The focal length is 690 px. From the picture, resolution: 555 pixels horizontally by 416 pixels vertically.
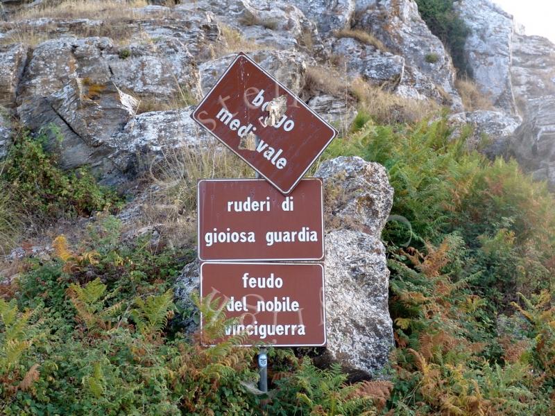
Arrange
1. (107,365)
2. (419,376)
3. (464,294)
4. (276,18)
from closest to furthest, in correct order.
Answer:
1. (107,365)
2. (419,376)
3. (464,294)
4. (276,18)

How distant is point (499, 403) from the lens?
507 centimetres

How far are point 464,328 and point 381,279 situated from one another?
2.73ft

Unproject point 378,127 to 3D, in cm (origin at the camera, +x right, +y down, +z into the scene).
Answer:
(133, -106, 912)

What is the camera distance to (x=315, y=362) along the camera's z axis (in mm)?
5328

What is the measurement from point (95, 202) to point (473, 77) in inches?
618

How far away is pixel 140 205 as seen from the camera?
8070 millimetres

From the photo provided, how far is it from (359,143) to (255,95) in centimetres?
403

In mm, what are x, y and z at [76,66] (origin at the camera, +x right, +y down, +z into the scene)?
(-3153, -2227, 10906)

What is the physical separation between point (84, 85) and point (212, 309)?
266 inches

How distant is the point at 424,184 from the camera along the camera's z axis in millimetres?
8219

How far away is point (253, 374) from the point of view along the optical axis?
4.82 meters

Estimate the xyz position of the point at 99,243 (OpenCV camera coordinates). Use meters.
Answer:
(-1.66, 0.33, 6.49)

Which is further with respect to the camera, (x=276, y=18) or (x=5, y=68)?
(x=276, y=18)

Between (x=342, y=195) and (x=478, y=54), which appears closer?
(x=342, y=195)

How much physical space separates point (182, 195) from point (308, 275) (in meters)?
3.28

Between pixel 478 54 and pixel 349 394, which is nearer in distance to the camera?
pixel 349 394

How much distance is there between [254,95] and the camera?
193 inches

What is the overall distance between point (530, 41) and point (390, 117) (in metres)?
14.8

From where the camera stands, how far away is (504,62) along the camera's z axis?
21438 millimetres

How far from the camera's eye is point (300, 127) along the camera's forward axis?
4.88m

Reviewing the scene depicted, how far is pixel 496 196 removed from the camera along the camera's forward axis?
8.08 metres

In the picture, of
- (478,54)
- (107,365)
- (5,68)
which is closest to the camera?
(107,365)
